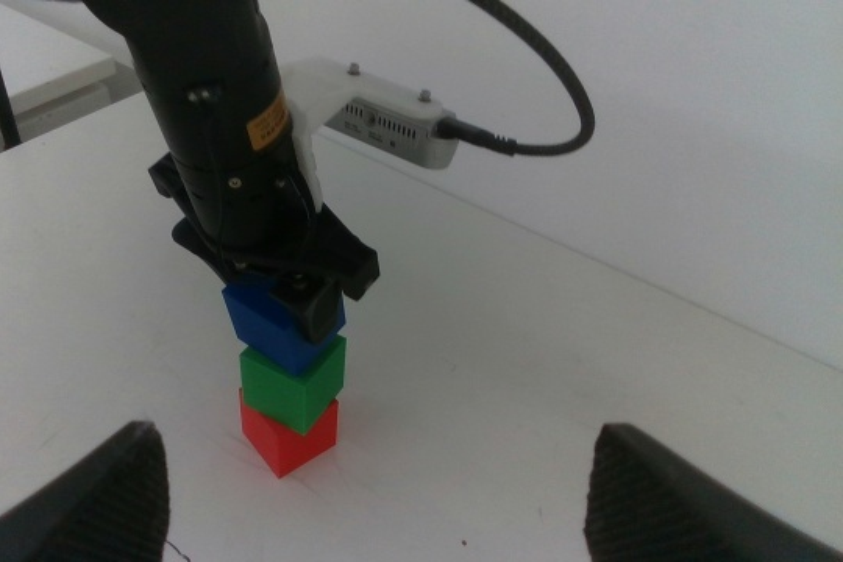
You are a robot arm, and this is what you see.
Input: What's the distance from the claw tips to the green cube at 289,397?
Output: Approx. 33.0 cm
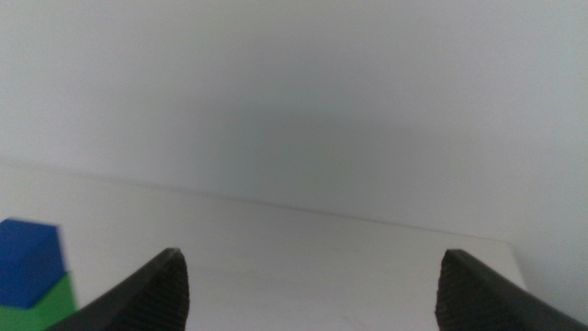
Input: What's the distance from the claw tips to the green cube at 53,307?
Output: Approx. 35.3 cm
